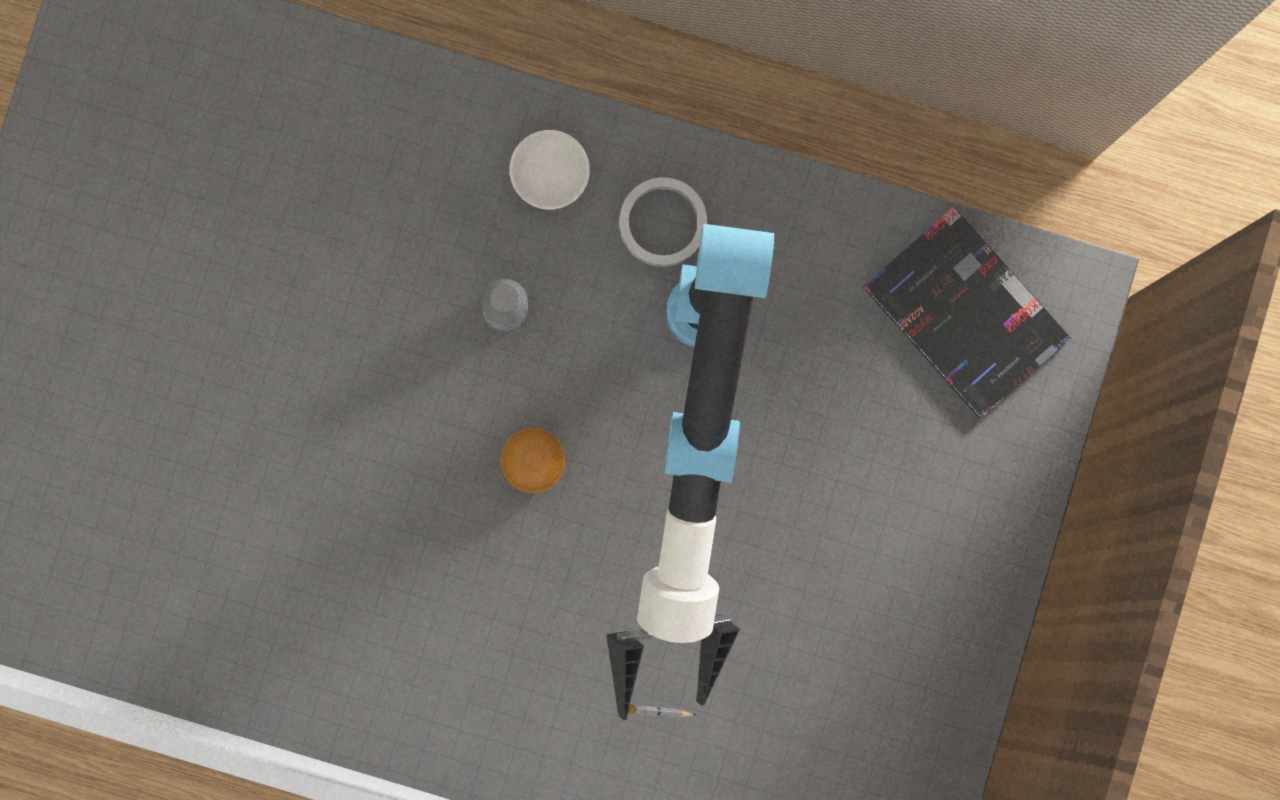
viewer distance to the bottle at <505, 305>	3.7 m
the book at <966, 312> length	0.2 m
